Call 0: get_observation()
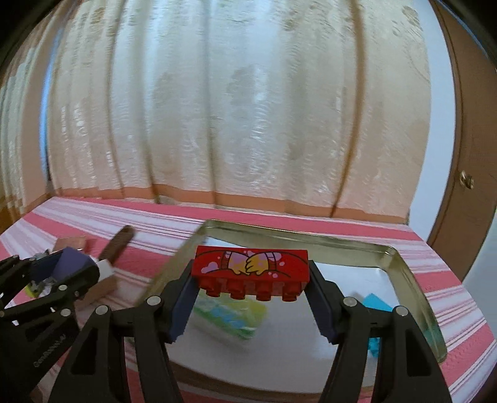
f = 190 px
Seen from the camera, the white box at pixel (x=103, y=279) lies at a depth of 6 in.
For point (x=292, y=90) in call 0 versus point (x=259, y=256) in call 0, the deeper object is point (x=292, y=90) in call 0.
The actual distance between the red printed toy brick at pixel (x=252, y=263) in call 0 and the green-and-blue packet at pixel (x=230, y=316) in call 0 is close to 3 in.
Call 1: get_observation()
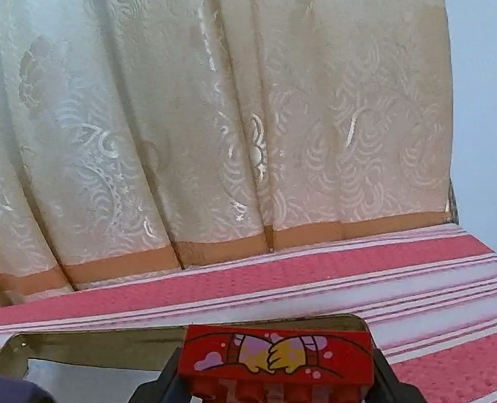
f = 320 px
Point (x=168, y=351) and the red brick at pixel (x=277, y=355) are 6 in apart.
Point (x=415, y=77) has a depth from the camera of 12 in.
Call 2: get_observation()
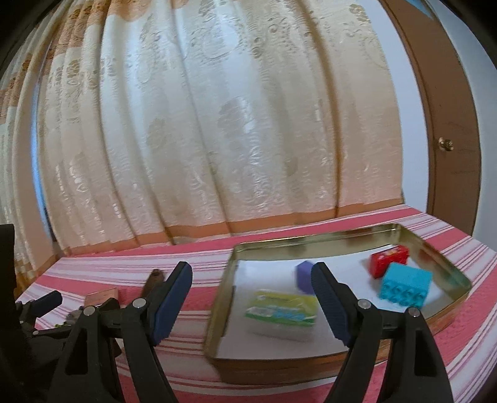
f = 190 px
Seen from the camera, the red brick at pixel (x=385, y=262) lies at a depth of 8 in.
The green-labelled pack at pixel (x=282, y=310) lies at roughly 7 in from the camera.
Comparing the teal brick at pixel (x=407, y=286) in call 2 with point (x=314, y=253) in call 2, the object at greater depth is point (x=314, y=253) in call 2.
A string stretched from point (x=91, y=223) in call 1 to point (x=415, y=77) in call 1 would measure 16 in.
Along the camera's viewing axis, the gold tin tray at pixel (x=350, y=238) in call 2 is 11 in out.
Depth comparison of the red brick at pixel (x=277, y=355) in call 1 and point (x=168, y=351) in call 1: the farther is point (x=168, y=351) in call 1.
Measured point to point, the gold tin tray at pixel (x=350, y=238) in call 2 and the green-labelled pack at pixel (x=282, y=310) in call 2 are 7 in apart.
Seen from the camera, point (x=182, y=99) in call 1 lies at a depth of 12 in.
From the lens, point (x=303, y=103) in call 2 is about 14 in away.
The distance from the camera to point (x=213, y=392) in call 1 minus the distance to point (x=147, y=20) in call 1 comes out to -8 in.
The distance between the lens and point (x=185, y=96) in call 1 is 12 in.
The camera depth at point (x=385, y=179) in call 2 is 17 in.
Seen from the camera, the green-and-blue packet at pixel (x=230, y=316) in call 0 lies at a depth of 6 in.
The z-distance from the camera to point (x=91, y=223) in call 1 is 13 in.
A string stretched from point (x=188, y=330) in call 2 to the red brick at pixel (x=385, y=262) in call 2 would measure 11 in.
